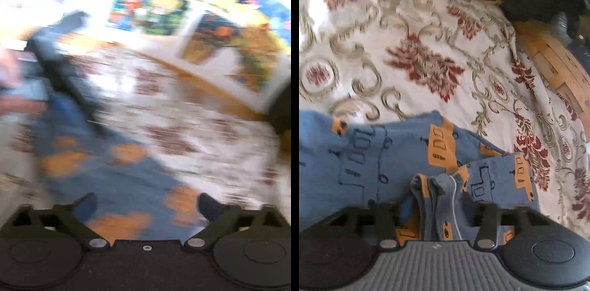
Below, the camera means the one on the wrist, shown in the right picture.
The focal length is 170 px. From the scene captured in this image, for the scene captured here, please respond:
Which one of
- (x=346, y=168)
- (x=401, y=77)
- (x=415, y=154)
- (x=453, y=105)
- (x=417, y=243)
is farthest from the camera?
(x=453, y=105)

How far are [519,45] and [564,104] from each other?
31.2 cm

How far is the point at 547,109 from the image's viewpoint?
1.353ft

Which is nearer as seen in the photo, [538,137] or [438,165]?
[438,165]

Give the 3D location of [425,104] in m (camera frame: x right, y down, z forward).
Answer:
(-0.027, -0.061, 0.241)

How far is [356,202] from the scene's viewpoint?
123 millimetres

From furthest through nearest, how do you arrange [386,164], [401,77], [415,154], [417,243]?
[401,77] → [415,154] → [386,164] → [417,243]

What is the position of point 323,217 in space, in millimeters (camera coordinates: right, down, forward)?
(-97, 57, 97)

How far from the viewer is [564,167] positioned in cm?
40.1

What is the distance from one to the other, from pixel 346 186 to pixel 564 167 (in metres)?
0.528

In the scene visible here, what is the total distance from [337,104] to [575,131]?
62.3cm

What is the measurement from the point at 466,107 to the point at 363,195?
0.227 metres

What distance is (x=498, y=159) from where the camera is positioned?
236 millimetres

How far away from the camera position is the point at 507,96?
404 mm

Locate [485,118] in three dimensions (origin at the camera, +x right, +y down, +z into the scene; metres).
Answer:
(0.077, -0.051, 0.302)

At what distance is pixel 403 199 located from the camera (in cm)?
14.6

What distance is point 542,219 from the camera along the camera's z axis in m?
0.072

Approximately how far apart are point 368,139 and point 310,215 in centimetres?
8.8

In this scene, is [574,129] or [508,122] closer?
[508,122]

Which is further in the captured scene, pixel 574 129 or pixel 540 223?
pixel 574 129

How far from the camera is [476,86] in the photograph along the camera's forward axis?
1.122ft

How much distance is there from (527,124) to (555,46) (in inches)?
20.12

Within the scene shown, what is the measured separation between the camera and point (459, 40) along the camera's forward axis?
409 millimetres
